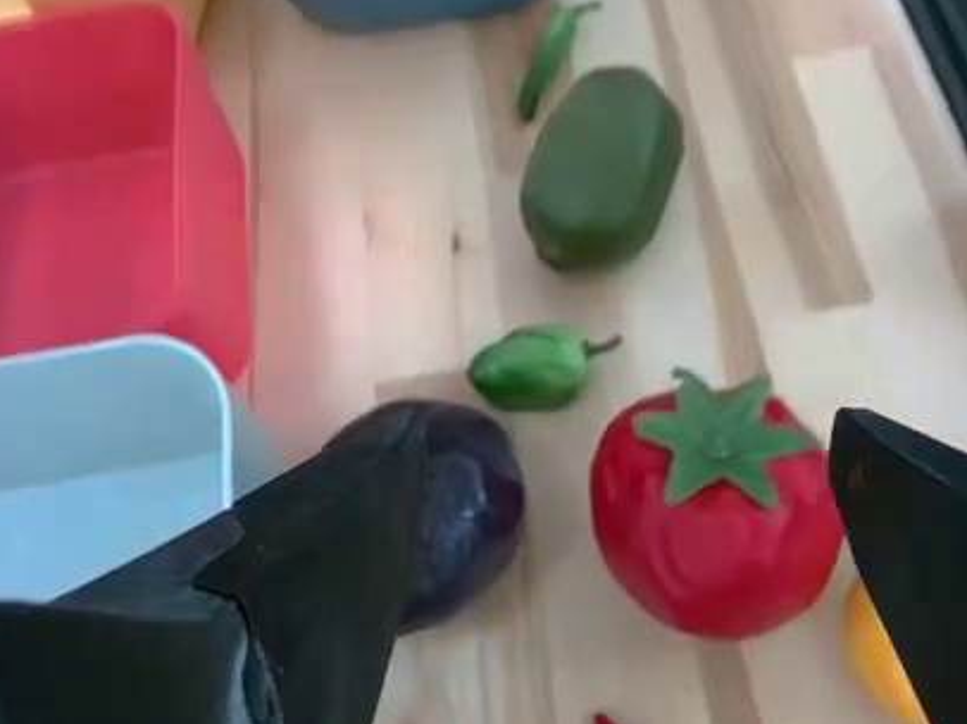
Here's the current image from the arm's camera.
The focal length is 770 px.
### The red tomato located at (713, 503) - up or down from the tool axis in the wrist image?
Down in the wrist-cam view.

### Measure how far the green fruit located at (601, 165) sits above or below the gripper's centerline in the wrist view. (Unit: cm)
Moving 1.6cm up aligns it.

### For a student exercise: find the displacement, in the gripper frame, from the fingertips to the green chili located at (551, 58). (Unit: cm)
Should be 1.4cm to the left, 4.7cm up and 23.1cm forward.

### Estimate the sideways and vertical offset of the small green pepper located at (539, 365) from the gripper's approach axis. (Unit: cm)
The sideways and vertical offset from the gripper's axis to the small green pepper located at (539, 365) is 1.6cm to the left and 4.4cm down.

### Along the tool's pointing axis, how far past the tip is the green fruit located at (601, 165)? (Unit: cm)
About 15.3cm along the axis.

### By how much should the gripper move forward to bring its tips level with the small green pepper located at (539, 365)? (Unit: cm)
Still 12.9cm.

